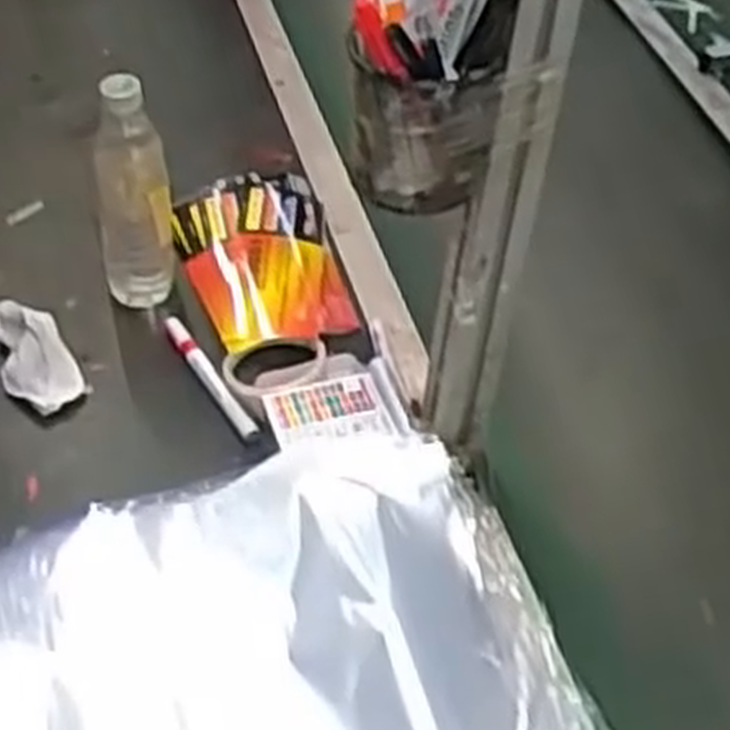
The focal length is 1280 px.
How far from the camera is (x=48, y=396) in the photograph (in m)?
1.036

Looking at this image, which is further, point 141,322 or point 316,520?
point 141,322

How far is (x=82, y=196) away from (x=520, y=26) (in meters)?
0.599

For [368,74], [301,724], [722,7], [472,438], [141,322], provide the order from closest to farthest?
[368,74] < [301,724] < [472,438] < [141,322] < [722,7]

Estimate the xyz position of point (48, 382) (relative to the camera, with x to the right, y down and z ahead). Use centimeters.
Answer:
(-25.9, 1.5, 103.8)

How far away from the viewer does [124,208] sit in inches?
40.99

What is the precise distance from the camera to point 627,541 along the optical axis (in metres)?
1.083

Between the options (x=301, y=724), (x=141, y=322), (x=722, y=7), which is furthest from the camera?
(x=722, y=7)

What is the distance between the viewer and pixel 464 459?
1.017 metres

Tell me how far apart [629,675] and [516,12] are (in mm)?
580

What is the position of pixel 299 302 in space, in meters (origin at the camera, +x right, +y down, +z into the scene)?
(-0.058, -0.055, 1.134)

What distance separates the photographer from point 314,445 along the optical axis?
3.216 feet

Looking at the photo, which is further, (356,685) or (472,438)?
(472,438)

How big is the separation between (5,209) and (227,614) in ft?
1.652

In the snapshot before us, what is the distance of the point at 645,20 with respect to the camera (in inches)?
60.50

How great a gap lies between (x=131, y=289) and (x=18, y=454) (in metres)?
0.181

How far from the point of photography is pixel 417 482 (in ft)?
3.201

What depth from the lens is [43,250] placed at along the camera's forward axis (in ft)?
3.803

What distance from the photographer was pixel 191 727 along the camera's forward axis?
0.858 meters

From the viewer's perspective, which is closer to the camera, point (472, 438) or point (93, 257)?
point (472, 438)

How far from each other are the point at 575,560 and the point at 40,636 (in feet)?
1.440

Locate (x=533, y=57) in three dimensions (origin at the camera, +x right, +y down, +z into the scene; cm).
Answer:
(9.7, -17.8, 74.3)

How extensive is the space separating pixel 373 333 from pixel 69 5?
708mm
